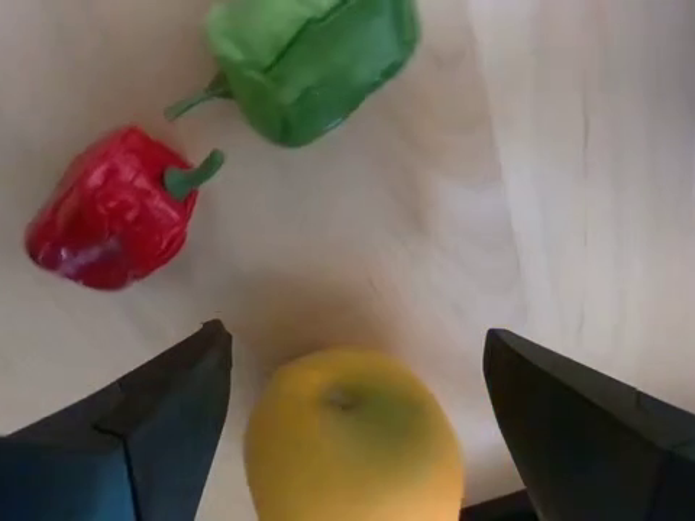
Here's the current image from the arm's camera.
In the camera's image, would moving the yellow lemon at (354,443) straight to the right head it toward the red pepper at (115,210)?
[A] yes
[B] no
[B]
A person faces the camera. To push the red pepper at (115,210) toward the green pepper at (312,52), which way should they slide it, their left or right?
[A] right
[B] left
[B]
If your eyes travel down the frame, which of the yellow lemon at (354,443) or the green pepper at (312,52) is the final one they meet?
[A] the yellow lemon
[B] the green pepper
[A]
